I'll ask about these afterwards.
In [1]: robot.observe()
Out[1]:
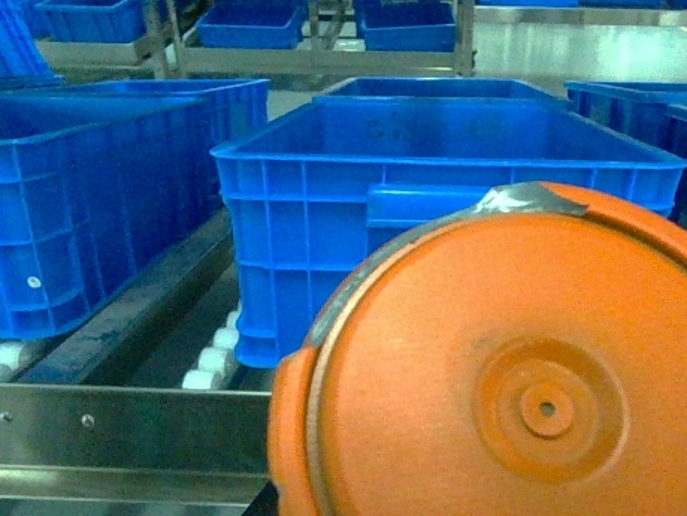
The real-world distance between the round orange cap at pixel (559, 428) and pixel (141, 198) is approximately 63.1 cm.
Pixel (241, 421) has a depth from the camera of 40.8 cm.
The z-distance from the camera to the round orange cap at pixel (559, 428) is 7.3 cm.
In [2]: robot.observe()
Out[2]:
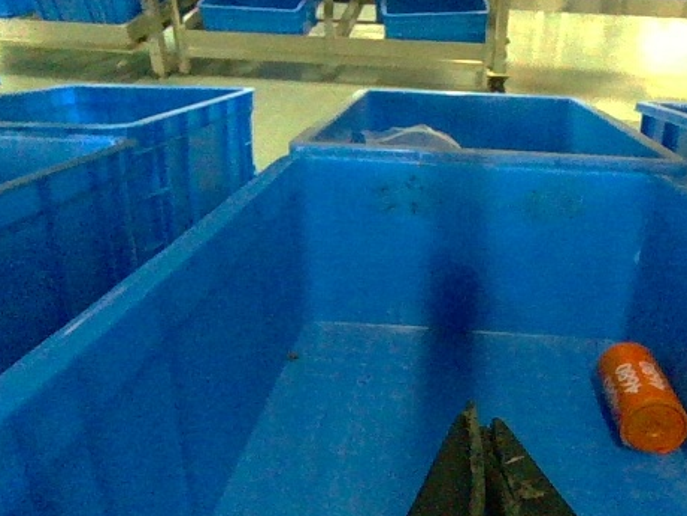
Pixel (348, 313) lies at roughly 55.4 cm from the camera.
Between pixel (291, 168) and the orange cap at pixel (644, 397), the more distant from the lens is pixel (291, 168).
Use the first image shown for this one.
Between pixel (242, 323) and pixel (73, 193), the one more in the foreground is pixel (242, 323).
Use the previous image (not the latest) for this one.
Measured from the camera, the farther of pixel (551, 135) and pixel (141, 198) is pixel (551, 135).
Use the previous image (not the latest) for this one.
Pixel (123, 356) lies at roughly 48.2 cm from the camera.
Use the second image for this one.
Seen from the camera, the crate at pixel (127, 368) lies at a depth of 24.4 cm.
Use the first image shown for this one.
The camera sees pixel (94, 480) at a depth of 43.6 cm.
